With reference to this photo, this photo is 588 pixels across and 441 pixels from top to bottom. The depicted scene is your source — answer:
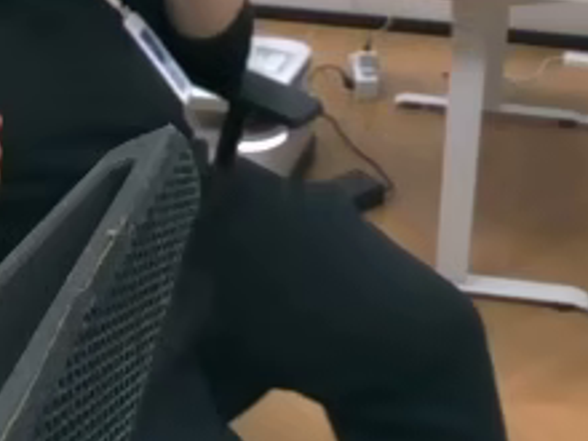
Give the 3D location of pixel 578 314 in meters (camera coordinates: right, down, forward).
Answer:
(0.595, 0.198, 1.754)

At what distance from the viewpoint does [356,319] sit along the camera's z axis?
37.53 inches

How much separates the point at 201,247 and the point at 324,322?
152mm

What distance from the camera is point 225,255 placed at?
3.069ft

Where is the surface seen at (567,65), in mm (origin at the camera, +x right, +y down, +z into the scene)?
(961, -546, 2932)

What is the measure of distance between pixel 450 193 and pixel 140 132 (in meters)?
0.919

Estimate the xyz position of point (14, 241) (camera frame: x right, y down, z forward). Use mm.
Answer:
(-246, 19, 849)

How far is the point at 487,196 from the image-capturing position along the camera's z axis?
2.187m

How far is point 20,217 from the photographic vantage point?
2.780 feet

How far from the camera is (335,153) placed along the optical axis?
2.426 m

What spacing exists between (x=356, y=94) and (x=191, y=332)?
194.1 centimetres

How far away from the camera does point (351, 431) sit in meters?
1.010

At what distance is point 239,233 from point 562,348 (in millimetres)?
959

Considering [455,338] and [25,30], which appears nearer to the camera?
[25,30]

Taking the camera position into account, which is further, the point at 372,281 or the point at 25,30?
the point at 372,281

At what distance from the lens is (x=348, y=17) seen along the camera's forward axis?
330.2 cm

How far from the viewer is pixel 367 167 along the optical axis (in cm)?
236.3

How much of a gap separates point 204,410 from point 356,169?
4.694ft

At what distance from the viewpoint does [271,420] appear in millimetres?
1587

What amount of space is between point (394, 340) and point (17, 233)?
392mm
